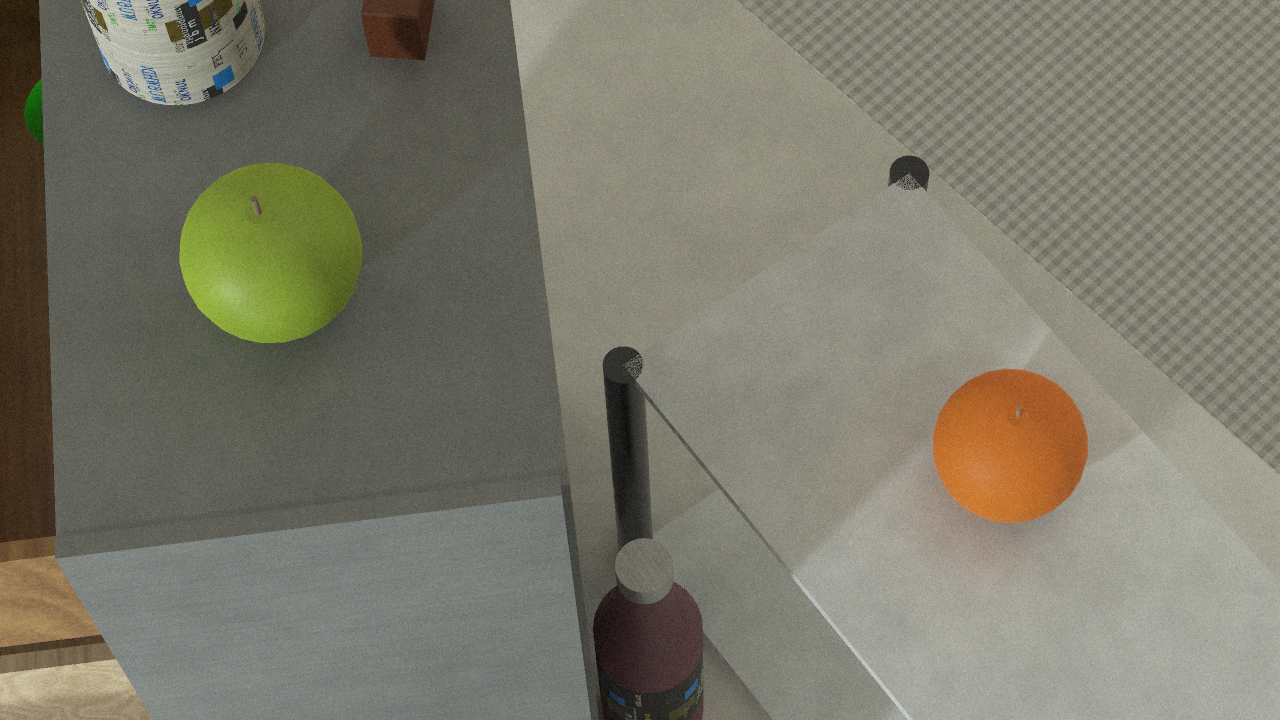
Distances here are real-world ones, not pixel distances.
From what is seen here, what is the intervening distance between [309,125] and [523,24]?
2.439 ft

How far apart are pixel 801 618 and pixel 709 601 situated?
56 mm

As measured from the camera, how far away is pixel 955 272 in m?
1.401

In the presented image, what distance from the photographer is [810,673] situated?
1574 mm

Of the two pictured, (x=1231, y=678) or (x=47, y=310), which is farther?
(x=1231, y=678)

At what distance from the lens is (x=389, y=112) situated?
1057 millimetres

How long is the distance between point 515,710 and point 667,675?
0.824 ft

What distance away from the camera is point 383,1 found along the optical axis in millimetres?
1042

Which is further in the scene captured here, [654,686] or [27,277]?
[654,686]

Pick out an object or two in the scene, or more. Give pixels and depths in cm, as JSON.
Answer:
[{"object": "bottle", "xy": [648, 640], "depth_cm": 141.5}]

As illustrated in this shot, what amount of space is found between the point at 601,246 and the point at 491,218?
67.6 centimetres

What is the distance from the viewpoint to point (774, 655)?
1.580m

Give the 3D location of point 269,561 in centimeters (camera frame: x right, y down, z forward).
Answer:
(-14.0, 7.6, 100.5)

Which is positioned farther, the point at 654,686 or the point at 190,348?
the point at 654,686

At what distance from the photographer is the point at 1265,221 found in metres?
2.424

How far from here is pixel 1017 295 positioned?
1395 millimetres

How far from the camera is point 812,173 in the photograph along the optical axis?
1730 millimetres

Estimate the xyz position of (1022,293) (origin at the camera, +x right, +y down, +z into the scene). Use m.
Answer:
(0.243, -0.042, 1.688)
